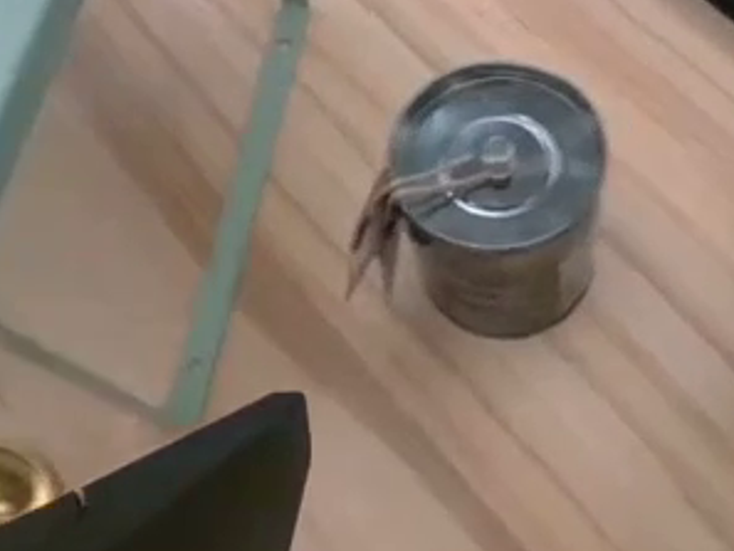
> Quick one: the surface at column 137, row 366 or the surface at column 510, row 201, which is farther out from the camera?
The surface at column 137, row 366.
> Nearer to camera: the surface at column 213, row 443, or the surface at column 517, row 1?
The surface at column 213, row 443.
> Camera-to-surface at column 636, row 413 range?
315 millimeters.
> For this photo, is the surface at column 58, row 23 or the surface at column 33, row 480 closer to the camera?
The surface at column 58, row 23.
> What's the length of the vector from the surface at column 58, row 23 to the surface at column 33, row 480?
189 millimeters.
